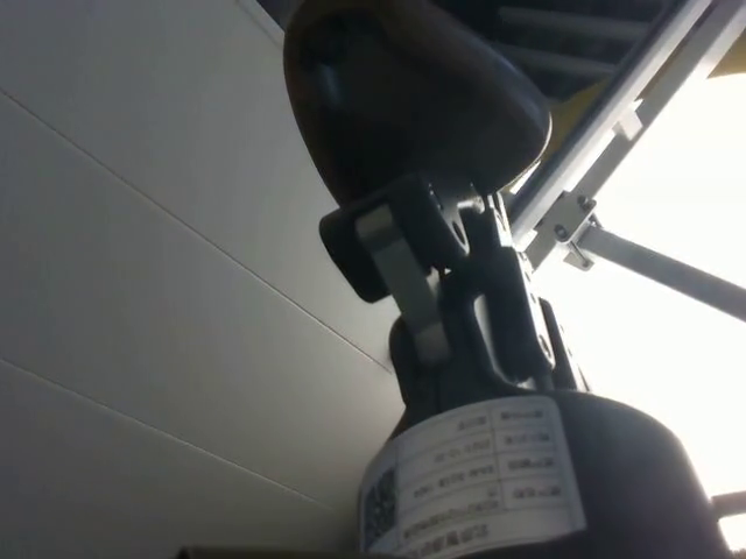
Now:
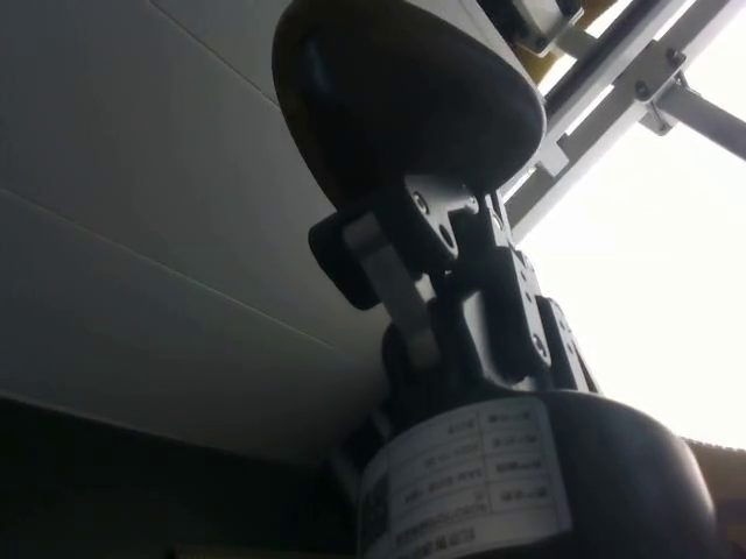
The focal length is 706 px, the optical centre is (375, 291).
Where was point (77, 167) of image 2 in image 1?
[56, 328]
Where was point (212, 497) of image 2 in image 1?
out of view
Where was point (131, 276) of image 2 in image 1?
[103, 432]
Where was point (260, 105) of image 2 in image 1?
[225, 264]
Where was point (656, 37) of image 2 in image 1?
[567, 189]
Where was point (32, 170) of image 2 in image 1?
[13, 333]
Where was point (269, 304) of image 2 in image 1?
[239, 453]
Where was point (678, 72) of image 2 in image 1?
[592, 215]
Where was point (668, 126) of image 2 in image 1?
[590, 262]
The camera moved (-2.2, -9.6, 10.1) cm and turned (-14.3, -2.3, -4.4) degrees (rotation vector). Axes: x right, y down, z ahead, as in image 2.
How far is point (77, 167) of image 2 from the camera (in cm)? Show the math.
Same point in image 1: (56, 328)
Lens distortion: small
Without the rotation = (56, 328) rotated by (14.3, 2.3, 4.4) degrees = (88, 127)
Parallax in y = 127 - 167 = -40 px
Pixels from centre = 127 - 291 = -164 px
Depth = (focal length * move down - pixels from centre * move ahead) / parallax = (706 * (-9.6) - (-164) * 10.1) / (-40) = (-6777.6 - (-1656.4)) / (-40) = -5121.2 / (-40) = 128.0 cm
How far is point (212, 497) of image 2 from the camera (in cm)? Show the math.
Same point in image 1: out of view, so can't triangulate
Depth by eye ~ 164.2 cm
